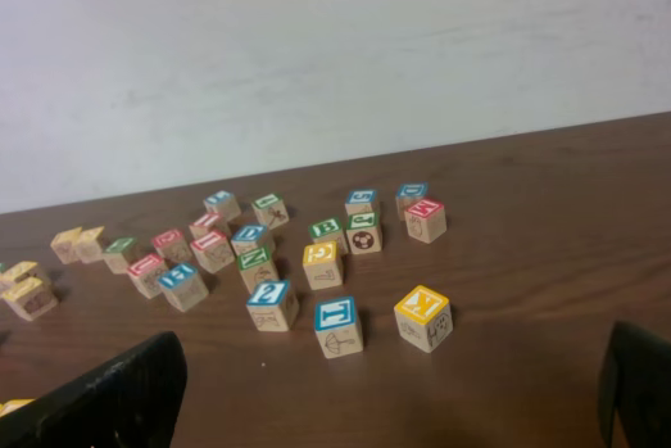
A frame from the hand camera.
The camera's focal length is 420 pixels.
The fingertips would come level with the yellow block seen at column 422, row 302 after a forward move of 0.17 m.
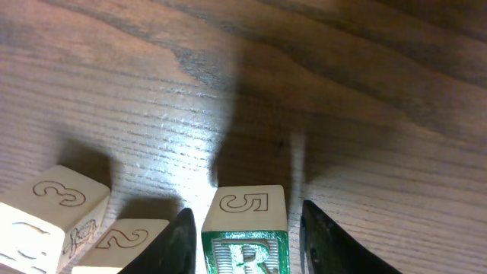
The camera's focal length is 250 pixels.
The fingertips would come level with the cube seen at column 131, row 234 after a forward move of 0.01 m.
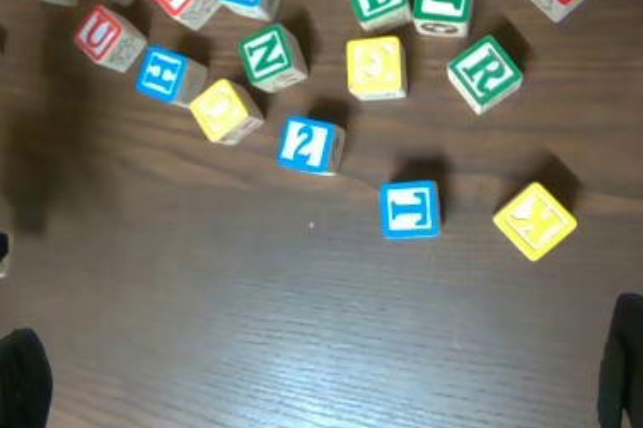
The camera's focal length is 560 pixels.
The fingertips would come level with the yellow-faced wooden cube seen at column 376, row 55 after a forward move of 0.24 m.
